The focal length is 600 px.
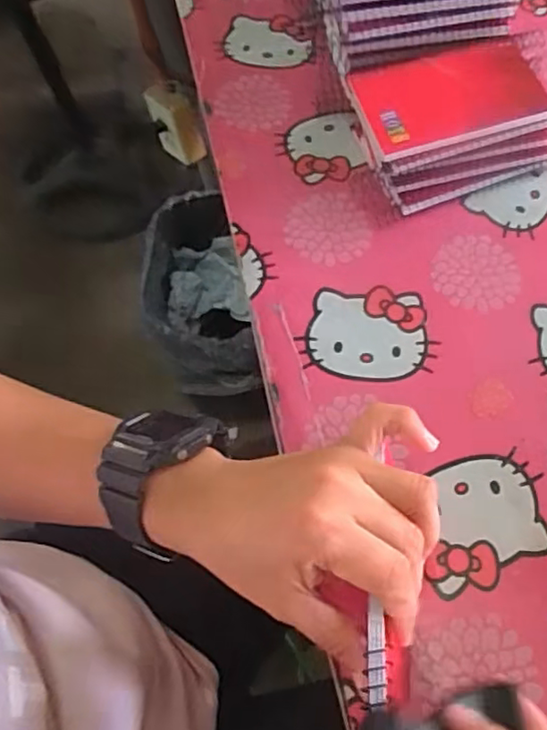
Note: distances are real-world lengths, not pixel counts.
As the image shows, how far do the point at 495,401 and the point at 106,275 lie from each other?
152.3cm

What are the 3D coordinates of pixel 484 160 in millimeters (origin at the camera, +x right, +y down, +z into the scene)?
(160, -149, 429)

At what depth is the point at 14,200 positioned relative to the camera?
182.9 centimetres

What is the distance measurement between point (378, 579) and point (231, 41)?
51.1 centimetres

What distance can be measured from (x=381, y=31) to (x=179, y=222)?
0.782m

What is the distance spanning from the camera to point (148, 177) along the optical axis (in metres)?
1.684

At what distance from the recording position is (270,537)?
24.0 cm

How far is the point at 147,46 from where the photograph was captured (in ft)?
3.737

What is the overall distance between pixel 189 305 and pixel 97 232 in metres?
0.649

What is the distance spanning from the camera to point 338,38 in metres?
0.461

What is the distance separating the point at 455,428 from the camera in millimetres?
355

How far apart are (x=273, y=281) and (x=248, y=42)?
262mm

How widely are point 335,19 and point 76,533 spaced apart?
1.371 ft

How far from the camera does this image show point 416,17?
449mm

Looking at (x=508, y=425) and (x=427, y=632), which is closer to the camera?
(x=427, y=632)

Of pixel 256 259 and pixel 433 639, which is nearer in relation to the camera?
pixel 433 639

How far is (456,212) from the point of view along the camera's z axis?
1.442ft

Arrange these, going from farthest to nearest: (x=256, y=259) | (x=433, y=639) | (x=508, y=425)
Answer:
(x=256, y=259)
(x=508, y=425)
(x=433, y=639)

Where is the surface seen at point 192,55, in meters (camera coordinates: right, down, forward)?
(-0.058, -0.268, 0.582)

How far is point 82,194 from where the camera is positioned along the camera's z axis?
1.765m

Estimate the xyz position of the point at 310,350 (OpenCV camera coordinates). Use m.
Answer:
(0.031, -0.007, 0.404)

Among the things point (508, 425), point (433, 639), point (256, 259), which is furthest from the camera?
point (256, 259)
